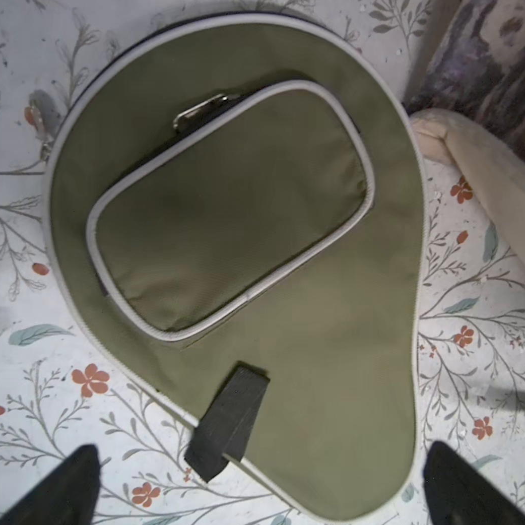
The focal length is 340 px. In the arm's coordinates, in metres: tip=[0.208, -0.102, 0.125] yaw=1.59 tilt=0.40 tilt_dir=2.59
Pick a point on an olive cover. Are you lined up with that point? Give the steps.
Olive cover: at (325, 386)
Going straight down, the gripper lands at: (221, 337)
Gap right in the picture ≈ 0.062 m
Gap up in the picture ≈ -0.033 m
Picture right, in the arm's axes = (cos(yaw), sin(yaw)) = (cos(1.59), sin(1.59)) = (-0.019, 1.000)
Picture up, in the arm's axes = (-sin(yaw), cos(yaw)) = (-1.000, -0.019)
Move = gap right × picture right + gap up × picture up = 0.062 × (-0.019, 1.000) + (-0.033) × (-1.000, -0.019) = (0.032, 0.063) m
New position = tip + move = (0.208, -0.102) + (0.032, 0.063) = (0.240, -0.039) m
Length of the move = √(0.032² + 0.063²) = 0.071 m
Lined up (within 0.02 m)? 0.071 ≥ 0.02, so no
